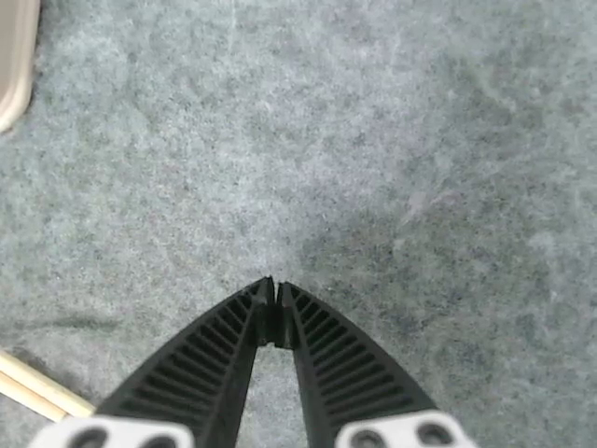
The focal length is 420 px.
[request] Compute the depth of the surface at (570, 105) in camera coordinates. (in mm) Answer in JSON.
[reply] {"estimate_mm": 142}
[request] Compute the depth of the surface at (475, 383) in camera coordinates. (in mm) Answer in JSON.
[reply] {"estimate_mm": 137}
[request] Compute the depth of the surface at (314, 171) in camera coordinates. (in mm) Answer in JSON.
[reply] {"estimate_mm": 152}
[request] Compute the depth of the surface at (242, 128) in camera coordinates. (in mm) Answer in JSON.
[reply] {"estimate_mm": 157}
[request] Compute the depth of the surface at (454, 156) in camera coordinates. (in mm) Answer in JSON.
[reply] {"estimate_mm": 146}
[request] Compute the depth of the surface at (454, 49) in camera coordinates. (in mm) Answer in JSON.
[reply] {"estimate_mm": 150}
